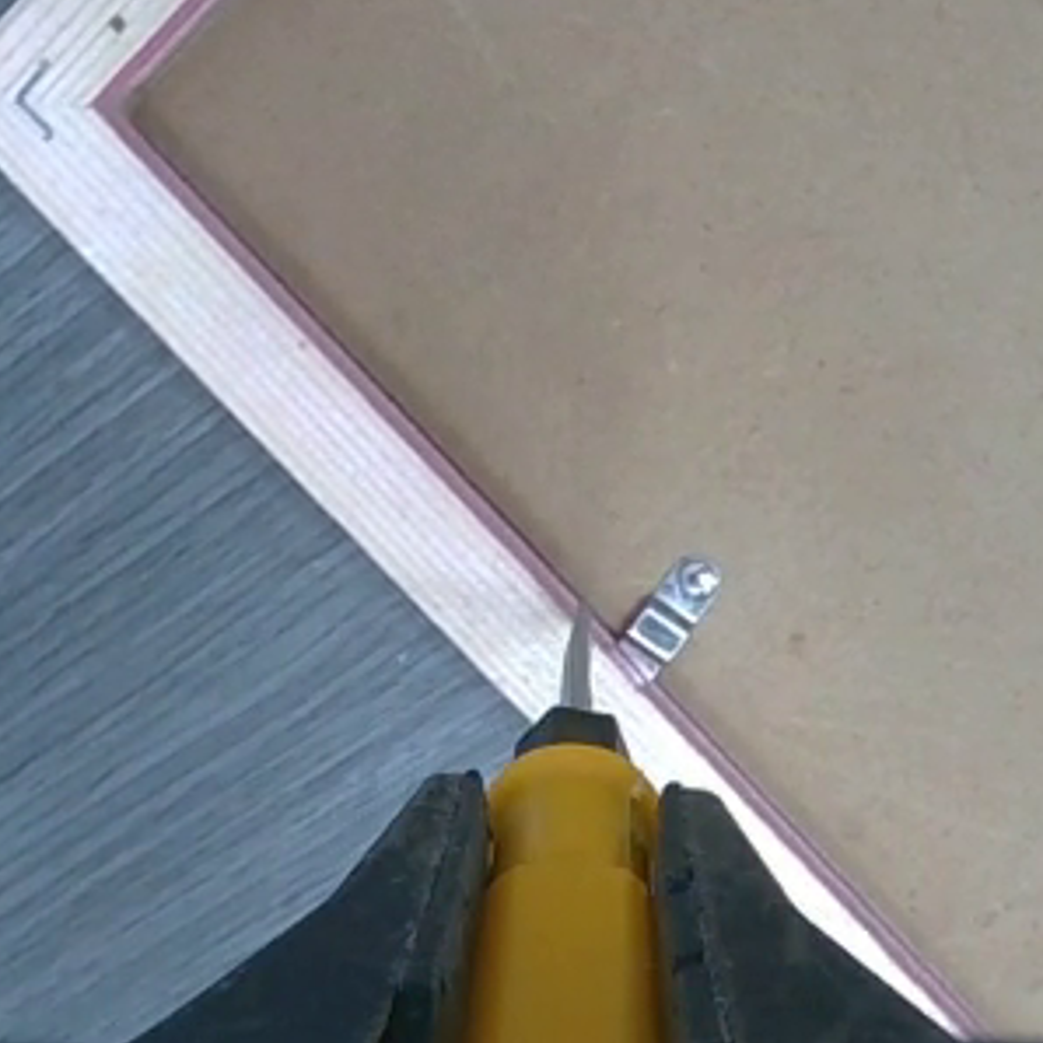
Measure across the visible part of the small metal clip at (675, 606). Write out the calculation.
Actual size ≈ 1.7 cm
Edge pixels: (640, 656), (708, 562)
Size in the image = √((708 − 640)² + (656 − 562)²) = 116 px
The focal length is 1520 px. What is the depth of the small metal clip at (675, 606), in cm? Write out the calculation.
Depth = focal length × actual size ÷ size in the image = 1520 × 1.7 ÷ 116 = 22.3 cm
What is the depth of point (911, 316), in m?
0.21
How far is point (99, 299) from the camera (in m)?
0.23
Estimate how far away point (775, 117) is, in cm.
20.5
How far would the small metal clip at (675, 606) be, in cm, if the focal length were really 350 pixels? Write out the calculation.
Depth = focal length × actual size ÷ size in the image = 350 × 1.7 ÷ 116 = 5.1 cm
